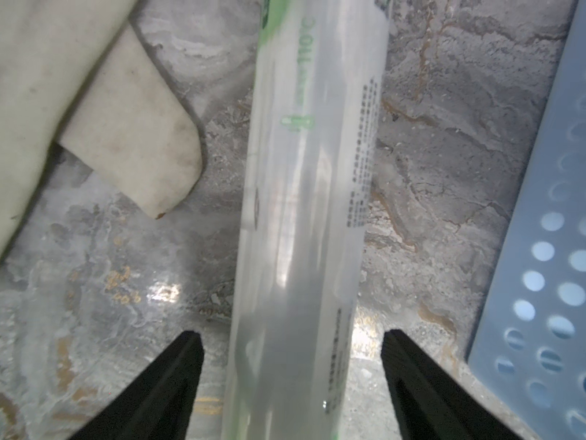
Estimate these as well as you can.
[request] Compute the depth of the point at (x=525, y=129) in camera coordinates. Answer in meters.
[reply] 0.139 m
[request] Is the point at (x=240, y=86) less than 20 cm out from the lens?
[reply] Yes
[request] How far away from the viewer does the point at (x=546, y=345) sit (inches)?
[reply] 4.5 in
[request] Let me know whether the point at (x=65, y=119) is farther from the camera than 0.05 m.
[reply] Yes
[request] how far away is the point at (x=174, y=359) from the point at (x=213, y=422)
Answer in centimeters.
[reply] 6.5 cm
